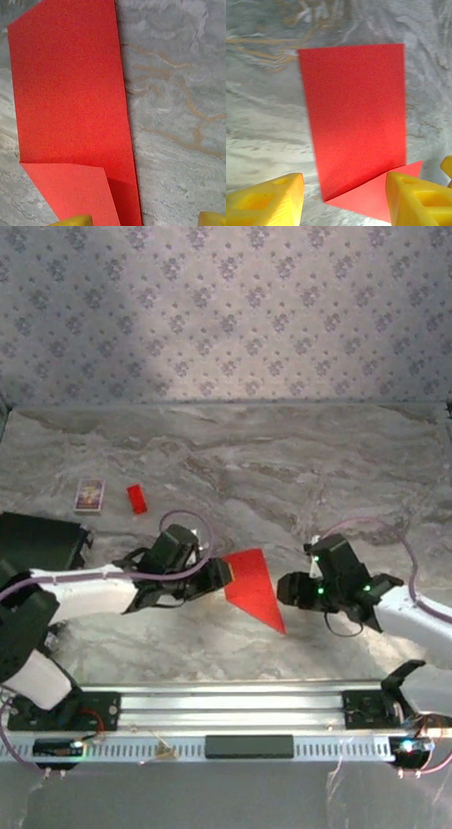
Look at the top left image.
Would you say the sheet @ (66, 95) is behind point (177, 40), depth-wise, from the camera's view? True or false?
true

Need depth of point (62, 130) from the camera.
16.1 centimeters

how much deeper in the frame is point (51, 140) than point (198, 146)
5.5 centimeters

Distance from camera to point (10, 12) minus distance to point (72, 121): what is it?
4.4 centimeters

